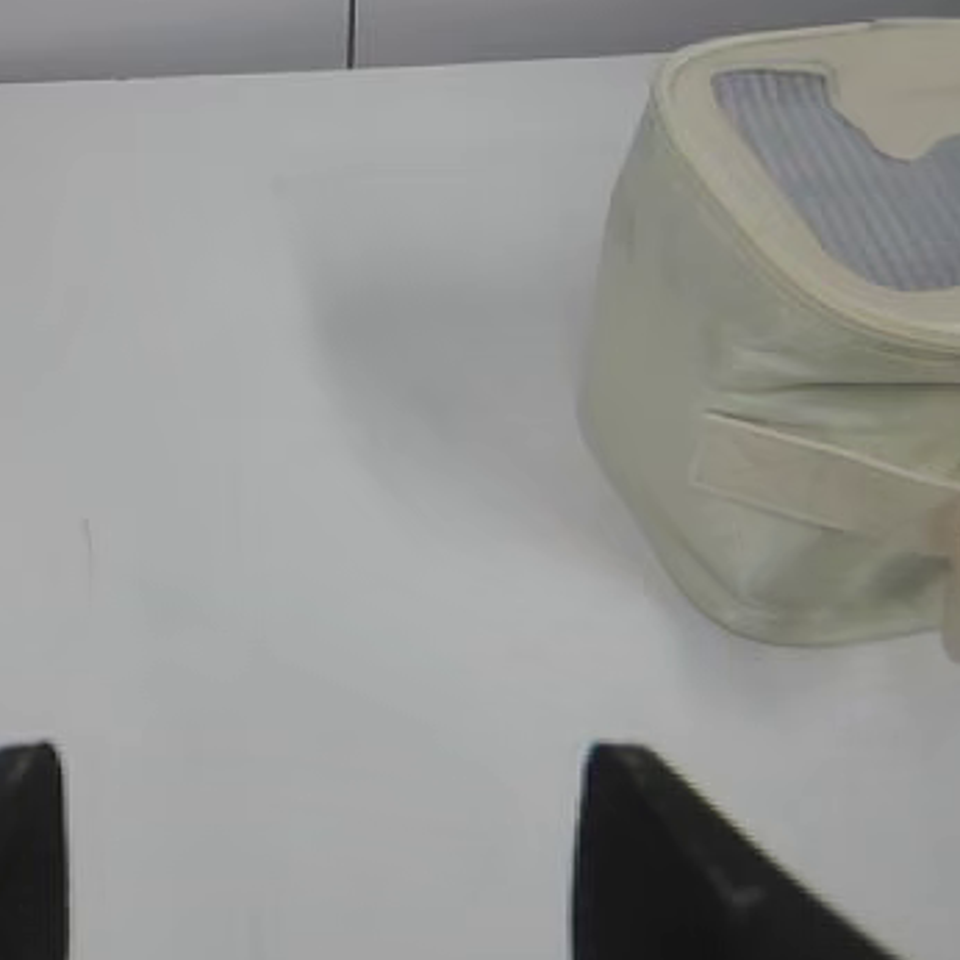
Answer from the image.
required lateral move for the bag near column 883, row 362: right
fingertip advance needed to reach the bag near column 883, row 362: 9.3 inches
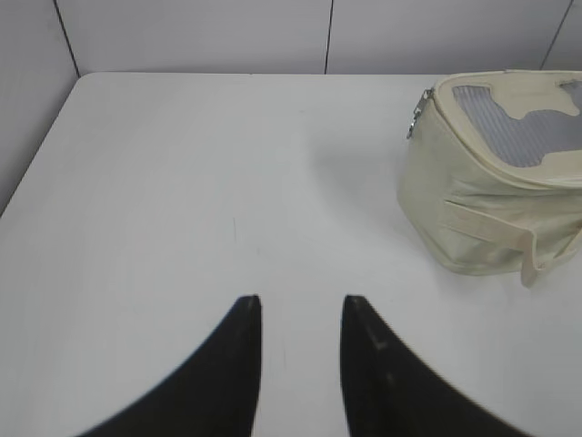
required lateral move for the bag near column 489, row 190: right
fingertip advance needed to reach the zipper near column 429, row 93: 13.1 inches
